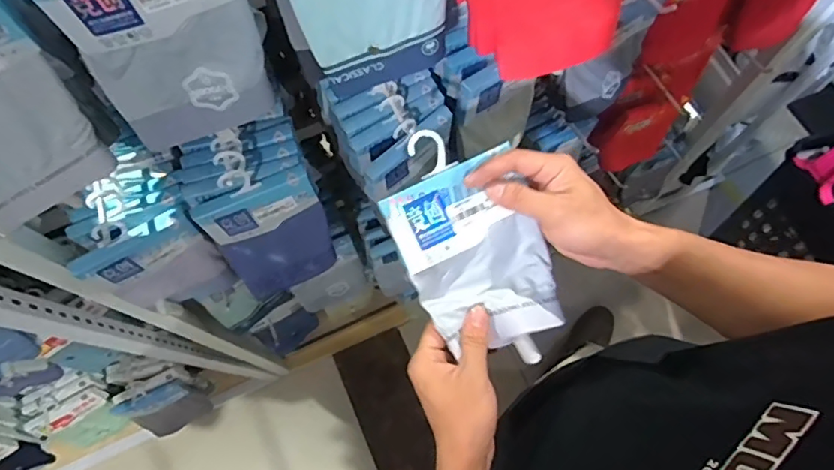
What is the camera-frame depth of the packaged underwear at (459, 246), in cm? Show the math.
Opposite edges: (423, 131), (500, 347)
Physical size parallel to the image plane ~ 19.8 cm
Size in the image = sqrt((500 - 423)**2 + (347 - 131)**2) = 229 px
Focal length ~ 530 px
Depth = focal length * physical size / size in the image = 530 * 19.8 / 229 = 45.8 cm
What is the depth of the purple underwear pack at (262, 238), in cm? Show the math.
Opposite edges: (192, 219), (307, 172)
Physical size parallel to the image plane ~ 14.6 cm
Size in the image = sqrt((307 - 192)**2 + (219 - 172)**2) = 124 px
Depth = focal length * physical size / size in the image = 530 * 14.6 / 124 = 62.4 cm
